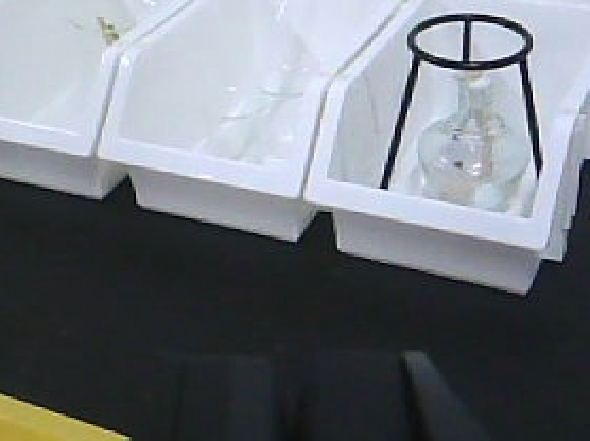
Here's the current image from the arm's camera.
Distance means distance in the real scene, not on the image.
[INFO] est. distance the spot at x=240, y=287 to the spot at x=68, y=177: 179 millimeters
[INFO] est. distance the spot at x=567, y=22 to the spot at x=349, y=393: 711 millimeters
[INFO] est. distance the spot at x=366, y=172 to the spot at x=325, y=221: 51 millimeters
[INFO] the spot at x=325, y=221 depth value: 745 millimeters
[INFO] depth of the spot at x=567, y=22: 772 millimeters
